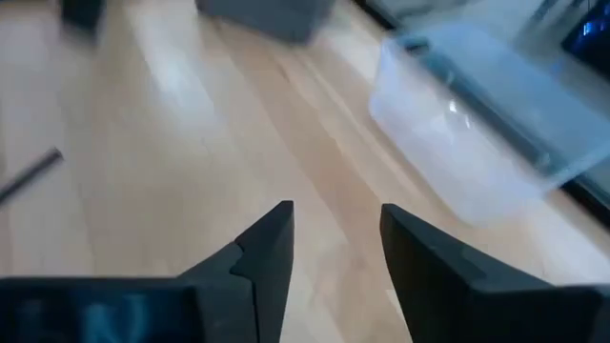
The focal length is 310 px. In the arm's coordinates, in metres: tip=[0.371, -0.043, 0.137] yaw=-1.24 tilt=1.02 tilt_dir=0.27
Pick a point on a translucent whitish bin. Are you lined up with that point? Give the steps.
Translucent whitish bin: at (551, 156)
Going straight down, the gripper lands at: (297, 316)
Gap right in the image: about 0.265 m
Gap up in the image: about 0.155 m
Image right, in the arm's axes = (cos(yaw), sin(yaw)) = (cos(-1.24), sin(-1.24)) = (0.325, -0.946)
Image up, in the arm's axes = (-sin(yaw), cos(yaw)) = (0.946, 0.325)
Move = gap right * image right + gap up * image up = 0.265 * (0.325, -0.946) + 0.155 * (0.946, 0.325) = (0.233, -0.200) m
New position = tip + move = (0.371, -0.043) + (0.233, -0.200) = (0.604, -0.243) m
Distance to move = sqrt(0.233^2 + (-0.200)^2) = 0.307 m
Lined up (within 0.02 m)? 0.307 >= 0.02, so no
